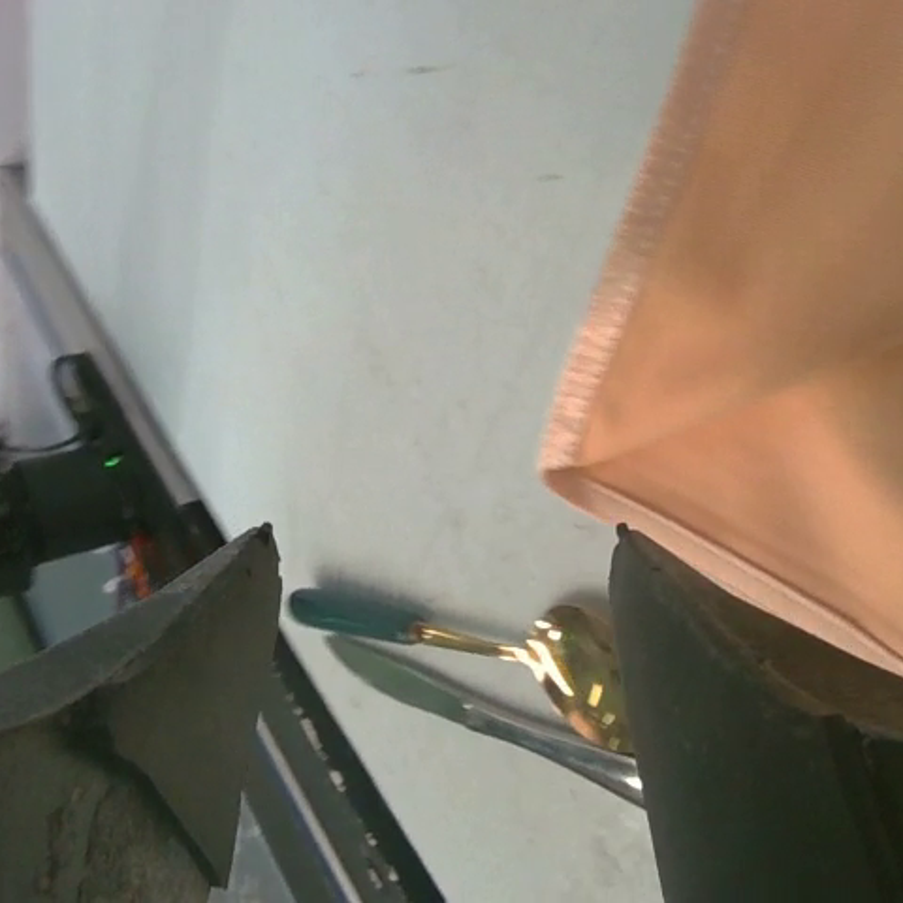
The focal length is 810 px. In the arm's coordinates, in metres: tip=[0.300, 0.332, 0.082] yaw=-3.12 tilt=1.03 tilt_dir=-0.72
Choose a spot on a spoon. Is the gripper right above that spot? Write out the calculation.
Spoon: at (569, 648)
Spot straight below the gripper: (663, 474)
Error right in the picture: about -0.026 m
Error up in the picture: about -0.056 m
Picture right, in the arm's axes = (cos(yaw), sin(yaw)) = (cos(-3.12), sin(-3.12)) = (-1.000, -0.022)
Picture up, in the arm's axes = (-sin(yaw), cos(yaw)) = (0.022, -1.000)
Move = error right * picture right + error up * picture up = -0.026 * (-1.000, -0.022) + (-0.056) * (0.022, -1.000) = (0.025, 0.057) m
Target = tip + move = (0.300, 0.332) + (0.025, 0.057) = (0.325, 0.389) m
Distance to move = sqrt(0.025^2 + 0.057^2) = 0.062 m
Lined up (within 0.02 m)? 0.062 >= 0.02, so no
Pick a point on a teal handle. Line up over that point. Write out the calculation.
Teal handle: at (324, 610)
Spot straight below the gripper: (663, 474)
Error right in the picture: about -0.153 m
Error up in the picture: about -0.094 m
Picture right, in the arm's axes = (cos(yaw), sin(yaw)) = (cos(-3.12), sin(-3.12)) = (-1.000, -0.022)
Picture up, in the arm's axes = (-sin(yaw), cos(yaw)) = (0.022, -1.000)
Move = error right * picture right + error up * picture up = -0.153 * (-1.000, -0.022) + (-0.094) * (0.022, -1.000) = (0.151, 0.097) m
Target = tip + move = (0.300, 0.332) + (0.151, 0.097) = (0.451, 0.429) m
Distance to move = sqrt(0.151^2 + 0.097^2) = 0.179 m
Lined up to begin with (within 0.02 m)? 0.179 >= 0.02, so no
